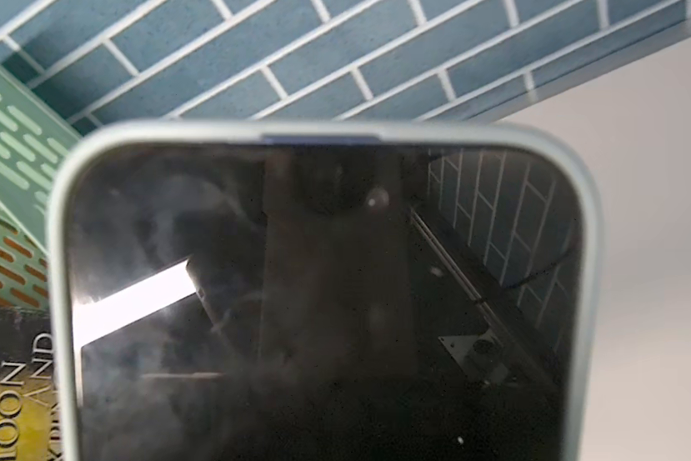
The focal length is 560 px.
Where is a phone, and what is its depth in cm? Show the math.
Position in the image: (287, 370)
Edge pixels: (63, 445), (577, 445)
Apparent size = 577 - 63 = 514 px
True size ≈ 7.2 cm
Distance = focal length · true size / apparent size = 560 · 7.2 / 514 = 7.8 cm
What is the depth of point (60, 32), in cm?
42.8
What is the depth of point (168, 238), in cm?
7.6
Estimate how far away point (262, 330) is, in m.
0.080
